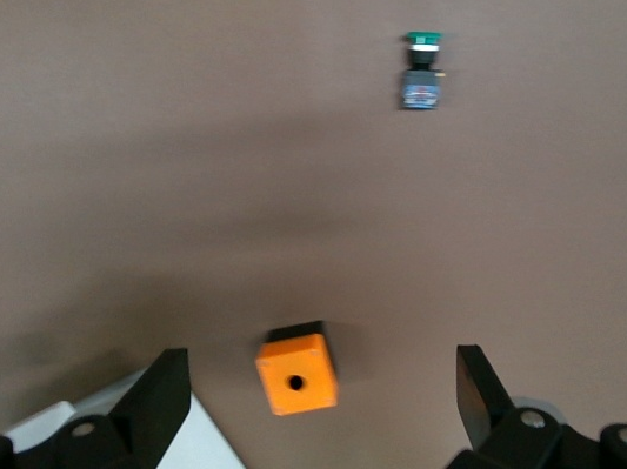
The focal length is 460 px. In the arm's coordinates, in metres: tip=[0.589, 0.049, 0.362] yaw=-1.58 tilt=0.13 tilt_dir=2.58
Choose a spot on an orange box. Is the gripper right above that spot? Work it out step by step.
Orange box: at (294, 373)
Where the gripper would land: (363, 167)
Error right in the picture ≈ -0.077 m
Error up in the picture ≈ -0.228 m
Picture right, in the arm's axes = (cos(yaw), sin(yaw)) = (cos(-1.58), sin(-1.58)) = (-0.009, -1.000)
Picture up, in the arm's axes = (-sin(yaw), cos(yaw)) = (1.000, -0.009)
Move = error right * picture right + error up * picture up = -0.077 * (-0.009, -1.000) + (-0.228) * (1.000, -0.009) = (-0.227, 0.079) m
Target = tip + move = (0.589, 0.049) + (-0.227, 0.079) = (0.362, 0.128) m
Length of the move = sqrt((-0.227)^2 + 0.079^2) = 0.240 m
Lined up (within 0.02 m)? 0.240 >= 0.02, so no
